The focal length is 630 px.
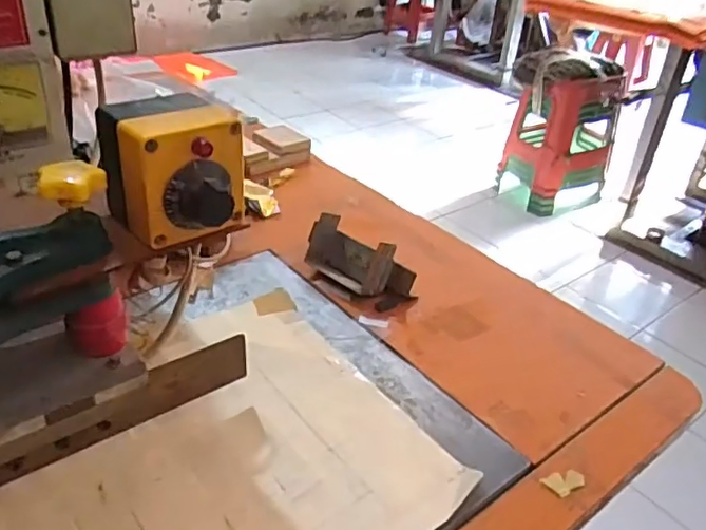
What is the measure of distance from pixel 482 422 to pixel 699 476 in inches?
57.17

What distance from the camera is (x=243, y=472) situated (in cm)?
49.0

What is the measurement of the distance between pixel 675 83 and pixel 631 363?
2224 mm

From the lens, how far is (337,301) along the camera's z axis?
69.0cm

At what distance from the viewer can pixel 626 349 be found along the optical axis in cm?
63.4

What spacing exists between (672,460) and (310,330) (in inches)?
59.40

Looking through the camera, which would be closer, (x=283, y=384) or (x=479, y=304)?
(x=283, y=384)

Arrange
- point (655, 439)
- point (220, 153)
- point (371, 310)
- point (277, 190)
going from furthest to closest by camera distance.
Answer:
point (277, 190) > point (371, 310) > point (655, 439) > point (220, 153)

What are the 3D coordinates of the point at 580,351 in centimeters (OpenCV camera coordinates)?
(22.8, 8.6, 62.6)

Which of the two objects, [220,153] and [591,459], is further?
[591,459]

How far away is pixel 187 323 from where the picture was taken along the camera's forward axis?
2.029ft

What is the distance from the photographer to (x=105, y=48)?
0.591 m

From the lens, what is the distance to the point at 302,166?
3.246 ft

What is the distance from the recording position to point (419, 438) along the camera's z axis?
53.0 centimetres

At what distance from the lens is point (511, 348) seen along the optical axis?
0.625 metres

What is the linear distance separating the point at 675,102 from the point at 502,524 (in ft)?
8.359

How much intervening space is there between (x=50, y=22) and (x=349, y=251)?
1.224 ft

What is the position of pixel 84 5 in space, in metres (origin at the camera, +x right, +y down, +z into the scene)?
(-0.240, -0.232, 0.566)

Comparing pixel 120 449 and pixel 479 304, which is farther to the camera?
pixel 479 304

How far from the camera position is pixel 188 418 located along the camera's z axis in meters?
0.534

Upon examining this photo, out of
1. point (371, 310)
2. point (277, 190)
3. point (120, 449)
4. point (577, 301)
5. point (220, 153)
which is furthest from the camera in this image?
point (577, 301)

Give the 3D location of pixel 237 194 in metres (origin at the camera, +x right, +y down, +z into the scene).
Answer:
(-0.077, -0.047, 0.423)

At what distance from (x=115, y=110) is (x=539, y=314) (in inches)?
18.37
